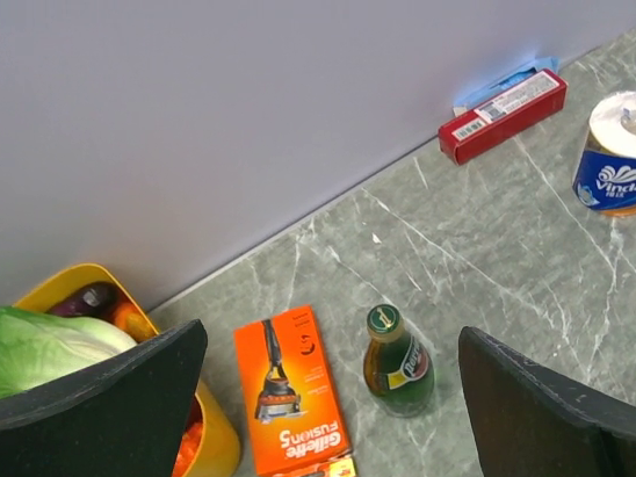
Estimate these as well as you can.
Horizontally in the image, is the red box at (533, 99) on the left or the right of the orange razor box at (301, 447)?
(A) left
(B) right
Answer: (B) right
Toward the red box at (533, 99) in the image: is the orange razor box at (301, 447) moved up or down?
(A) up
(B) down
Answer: (A) up
